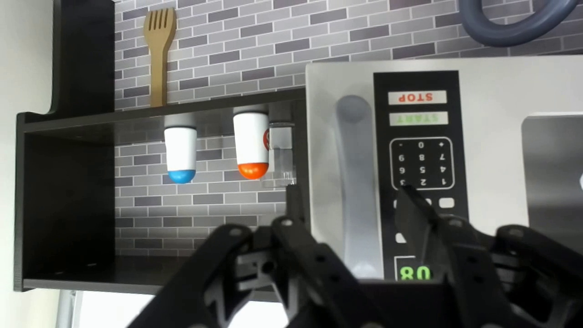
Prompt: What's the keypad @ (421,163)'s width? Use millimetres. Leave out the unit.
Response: 34

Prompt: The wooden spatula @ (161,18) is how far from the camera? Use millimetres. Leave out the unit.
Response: 435

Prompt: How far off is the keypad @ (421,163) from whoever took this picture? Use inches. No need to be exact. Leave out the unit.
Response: 7

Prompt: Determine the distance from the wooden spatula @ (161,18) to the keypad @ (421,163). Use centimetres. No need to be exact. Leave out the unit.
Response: 40

